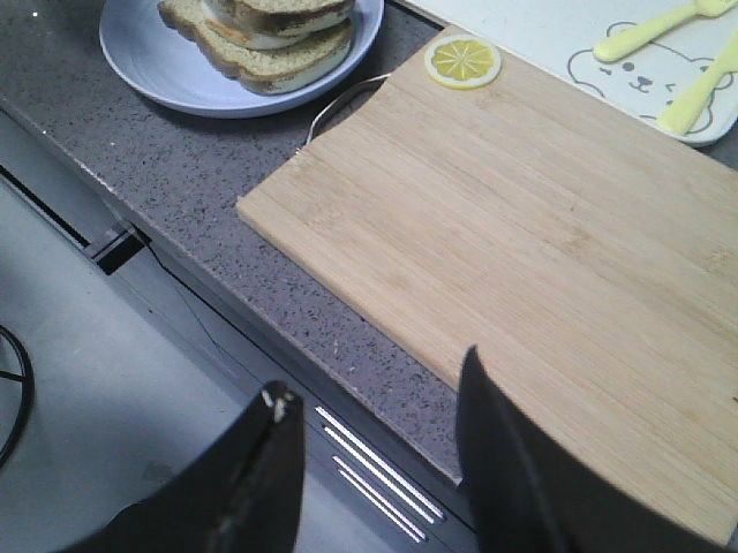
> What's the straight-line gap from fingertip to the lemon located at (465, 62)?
37.3 centimetres
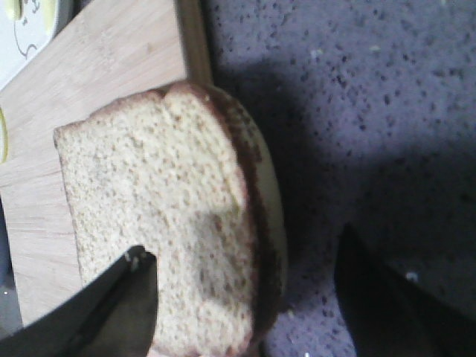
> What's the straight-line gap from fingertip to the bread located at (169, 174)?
5.0 centimetres
